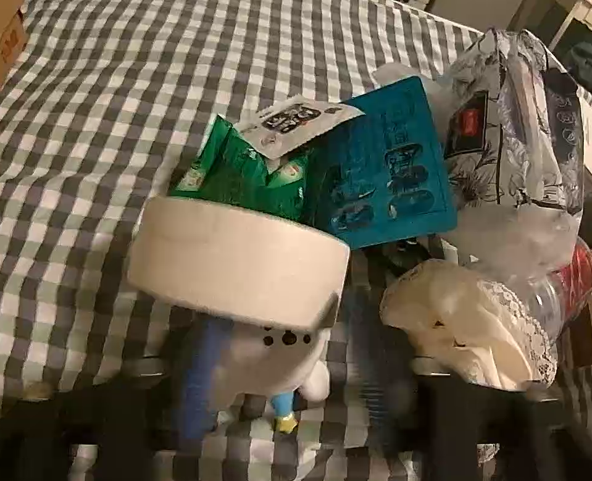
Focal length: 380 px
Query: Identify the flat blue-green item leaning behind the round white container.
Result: It is a blister pack, the kind that holds tablets or capsules.
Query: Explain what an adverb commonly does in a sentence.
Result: An adverb commonly modifies a verb, an adjective or another adverb.
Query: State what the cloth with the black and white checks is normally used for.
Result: Covering a surface
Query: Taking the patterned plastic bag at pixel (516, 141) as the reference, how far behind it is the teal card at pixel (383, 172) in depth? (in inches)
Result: The depth of the teal card at pixel (383, 172) minus the depth of the patterned plastic bag at pixel (516, 141) comes out to 1.2 inches.
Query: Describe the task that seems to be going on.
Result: Handling small items in a white container
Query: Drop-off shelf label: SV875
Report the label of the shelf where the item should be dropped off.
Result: The drop-off shelf label is SV875.
